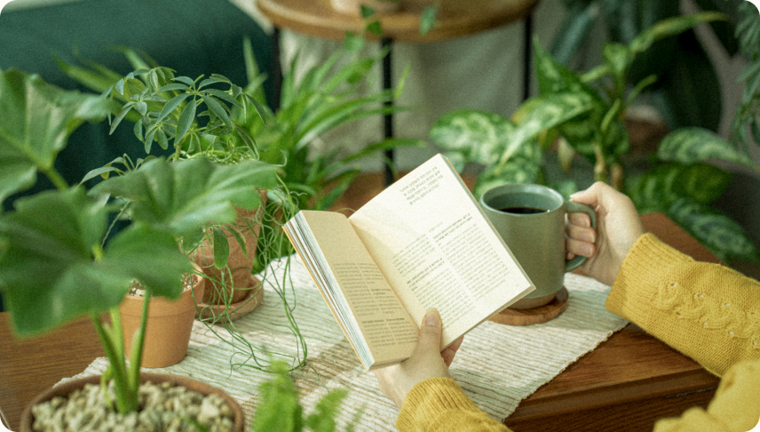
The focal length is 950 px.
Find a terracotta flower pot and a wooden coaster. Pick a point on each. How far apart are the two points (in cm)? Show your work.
Terracotta flower pot: pixel (234, 262), depth ≈ 101.1 cm
Wooden coaster: pixel (534, 312), depth ≈ 102.9 cm
Gap in the image plane ≈ 32.7 cm
Depth gap = 102.9 − 101.1 = 1.8 cm
Distance = √(gap in the image plane² + depth gap²) = √(32.7² + 1.8²) = 32.7 cm
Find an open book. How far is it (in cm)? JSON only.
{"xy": [408, 263], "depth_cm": 93.5}
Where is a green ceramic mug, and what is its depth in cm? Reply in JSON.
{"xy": [535, 235], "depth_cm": 97.7}
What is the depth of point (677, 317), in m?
0.98
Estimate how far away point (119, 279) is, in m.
0.62
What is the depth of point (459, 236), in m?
0.93
